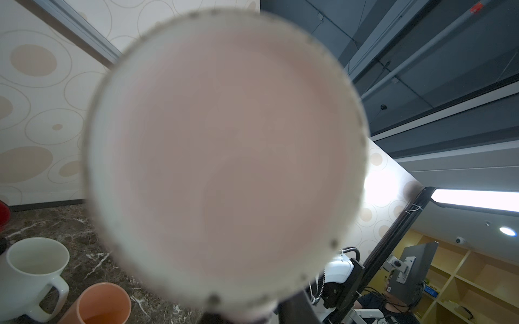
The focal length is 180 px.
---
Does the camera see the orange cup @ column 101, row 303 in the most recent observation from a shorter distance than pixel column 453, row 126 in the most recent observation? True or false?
True
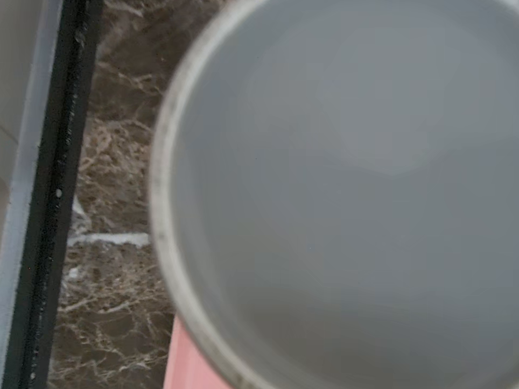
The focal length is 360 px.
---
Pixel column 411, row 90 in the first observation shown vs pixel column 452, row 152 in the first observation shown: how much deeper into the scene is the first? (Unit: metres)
0.51m
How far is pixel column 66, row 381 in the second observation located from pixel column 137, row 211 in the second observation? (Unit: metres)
0.08m
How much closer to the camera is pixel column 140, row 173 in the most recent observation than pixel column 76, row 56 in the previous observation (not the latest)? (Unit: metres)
0.18m
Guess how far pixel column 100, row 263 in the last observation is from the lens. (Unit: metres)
0.18m
